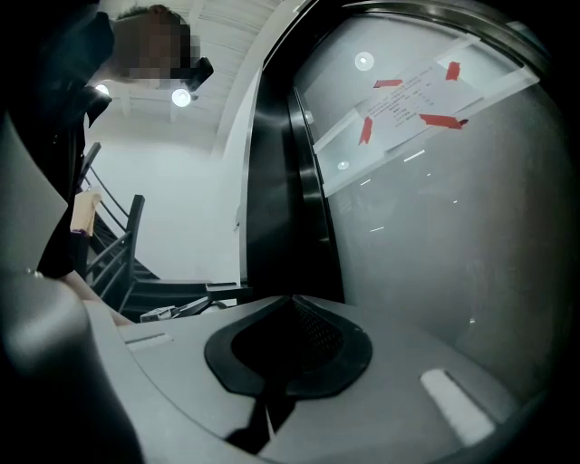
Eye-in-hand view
What distance is the point at (262, 185) from the camera at in millimeters? A rough figure will do. Number only. 424
How do the point at (378, 193) and the point at (211, 166) compare, which is closer to the camera? point at (378, 193)
what is distance of the point at (348, 208) to the camera
[millimeters] A rough figure will do. Number only. 362
depth of the point at (178, 202)
[millimeters] A rough figure will do. Number only. 2837
Camera-to-point at (182, 246) range in millimeters? A rough figure will do. Number only. 2671
From this vantage point, how far off is the point at (379, 199) in millimeters? A rough figure will do. Number only. 290
